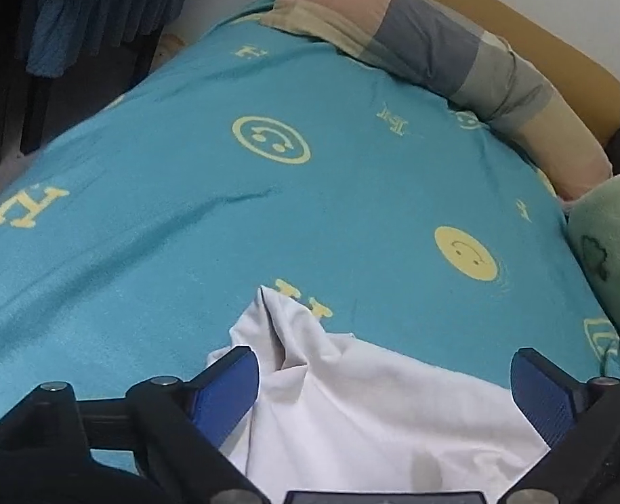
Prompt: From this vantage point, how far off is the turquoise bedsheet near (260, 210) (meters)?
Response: ~0.357 m

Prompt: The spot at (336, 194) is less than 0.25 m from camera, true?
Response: no

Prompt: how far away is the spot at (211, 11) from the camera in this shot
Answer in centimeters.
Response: ~115.7 cm

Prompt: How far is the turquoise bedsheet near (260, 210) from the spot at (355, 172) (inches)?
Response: ~5.4 in

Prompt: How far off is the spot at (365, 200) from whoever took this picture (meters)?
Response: ~0.433 m

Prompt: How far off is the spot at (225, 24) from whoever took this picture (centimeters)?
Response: ~67.4 cm

